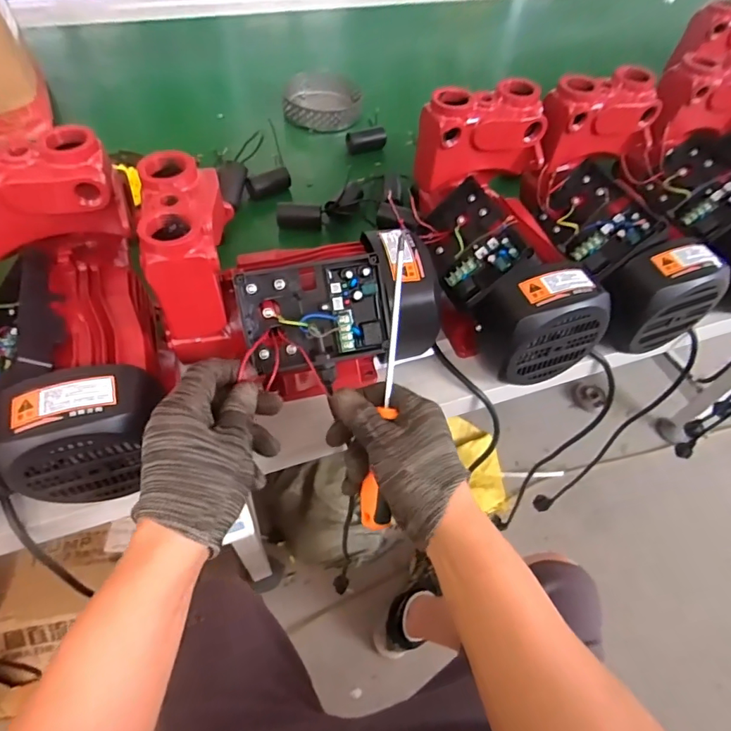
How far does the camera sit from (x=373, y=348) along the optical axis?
1.412 ft

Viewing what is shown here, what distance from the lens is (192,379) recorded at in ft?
1.14

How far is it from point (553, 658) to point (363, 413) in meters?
0.21

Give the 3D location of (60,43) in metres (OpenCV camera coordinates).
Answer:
(-1.244, -1.316, 1.963)

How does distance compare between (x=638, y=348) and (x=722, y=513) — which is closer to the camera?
(x=638, y=348)

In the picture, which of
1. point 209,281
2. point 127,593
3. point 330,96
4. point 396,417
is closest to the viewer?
point 127,593

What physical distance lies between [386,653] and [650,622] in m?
0.56

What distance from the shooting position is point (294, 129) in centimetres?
79.2

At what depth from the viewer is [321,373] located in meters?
0.42

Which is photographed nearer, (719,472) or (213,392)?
(213,392)

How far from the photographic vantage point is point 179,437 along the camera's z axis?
0.31 m

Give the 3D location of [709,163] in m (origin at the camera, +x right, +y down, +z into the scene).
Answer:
(0.408, -0.240, 0.570)

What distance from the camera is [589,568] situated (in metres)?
1.09

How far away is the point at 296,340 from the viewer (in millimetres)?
419

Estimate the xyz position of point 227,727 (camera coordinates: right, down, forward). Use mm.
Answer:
(-138, 361, 480)

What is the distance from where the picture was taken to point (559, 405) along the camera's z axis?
4.552ft

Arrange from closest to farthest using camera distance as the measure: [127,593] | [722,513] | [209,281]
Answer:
[127,593] < [209,281] < [722,513]

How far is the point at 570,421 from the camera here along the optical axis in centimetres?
137.4

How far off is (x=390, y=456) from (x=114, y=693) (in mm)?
215

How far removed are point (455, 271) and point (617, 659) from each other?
1020mm

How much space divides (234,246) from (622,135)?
1.623ft

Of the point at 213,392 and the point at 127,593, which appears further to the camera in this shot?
the point at 213,392

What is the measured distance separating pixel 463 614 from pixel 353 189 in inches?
21.12
